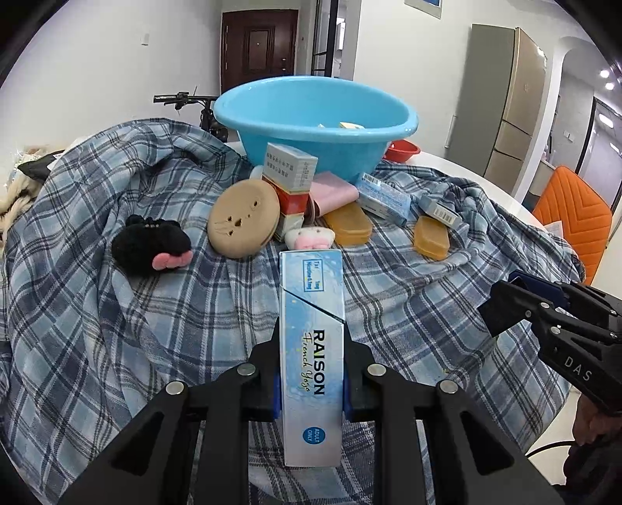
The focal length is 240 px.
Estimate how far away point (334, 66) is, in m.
1.855
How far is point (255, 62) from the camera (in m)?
2.779
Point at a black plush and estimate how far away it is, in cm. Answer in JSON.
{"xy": [150, 242], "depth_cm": 14.9}
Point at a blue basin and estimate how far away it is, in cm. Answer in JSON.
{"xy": [350, 155], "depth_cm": 25.8}
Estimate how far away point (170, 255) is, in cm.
15.7
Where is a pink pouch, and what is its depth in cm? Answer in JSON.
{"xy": [334, 194], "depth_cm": 24.6}
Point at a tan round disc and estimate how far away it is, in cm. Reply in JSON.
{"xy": [243, 219], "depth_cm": 21.6}
